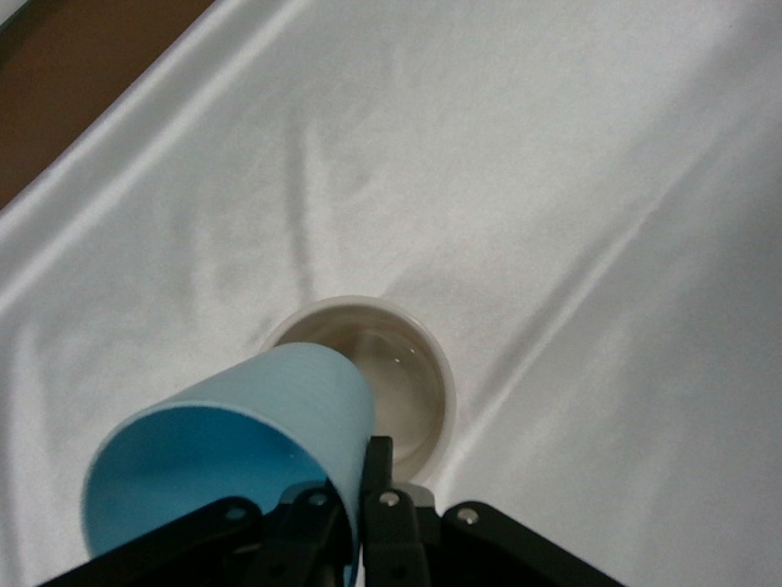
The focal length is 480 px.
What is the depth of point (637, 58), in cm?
31.8
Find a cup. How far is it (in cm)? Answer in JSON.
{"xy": [232, 448], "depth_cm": 18.9}
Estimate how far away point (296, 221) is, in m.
0.32
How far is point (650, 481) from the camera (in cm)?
27.1
